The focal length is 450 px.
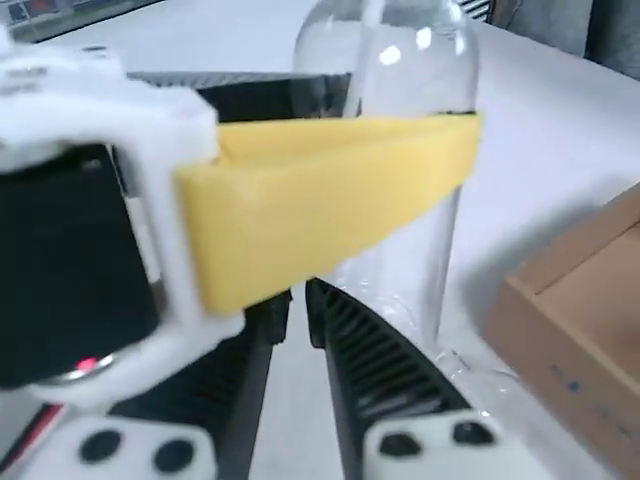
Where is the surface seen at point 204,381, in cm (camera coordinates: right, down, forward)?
(-2.3, 3.1, 9.4)

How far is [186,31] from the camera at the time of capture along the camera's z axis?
1.894 ft

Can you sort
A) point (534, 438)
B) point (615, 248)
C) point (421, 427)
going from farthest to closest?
point (615, 248) > point (534, 438) > point (421, 427)

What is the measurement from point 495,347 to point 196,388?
201mm

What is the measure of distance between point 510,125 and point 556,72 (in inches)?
3.80

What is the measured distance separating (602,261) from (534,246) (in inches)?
1.55

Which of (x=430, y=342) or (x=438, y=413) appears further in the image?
(x=430, y=342)

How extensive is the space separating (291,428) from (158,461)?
0.17 metres

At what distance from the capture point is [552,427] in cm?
22.1

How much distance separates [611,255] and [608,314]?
0.05 meters

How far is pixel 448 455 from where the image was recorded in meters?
0.07

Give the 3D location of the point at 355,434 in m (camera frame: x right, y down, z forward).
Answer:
(0.007, 0.035, 0.080)

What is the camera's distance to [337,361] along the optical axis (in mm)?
101

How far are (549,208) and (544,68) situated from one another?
18.9 cm

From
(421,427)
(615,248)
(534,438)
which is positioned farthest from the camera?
(615,248)

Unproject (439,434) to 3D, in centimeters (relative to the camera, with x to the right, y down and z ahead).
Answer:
(2.1, 3.4, 7.7)

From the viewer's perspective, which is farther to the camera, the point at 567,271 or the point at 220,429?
the point at 567,271

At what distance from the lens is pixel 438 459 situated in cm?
7.2

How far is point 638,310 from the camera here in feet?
0.85

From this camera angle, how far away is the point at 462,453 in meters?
0.07

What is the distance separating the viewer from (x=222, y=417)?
8.5 cm

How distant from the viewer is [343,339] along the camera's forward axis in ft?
0.35

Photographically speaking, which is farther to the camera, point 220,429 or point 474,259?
point 474,259
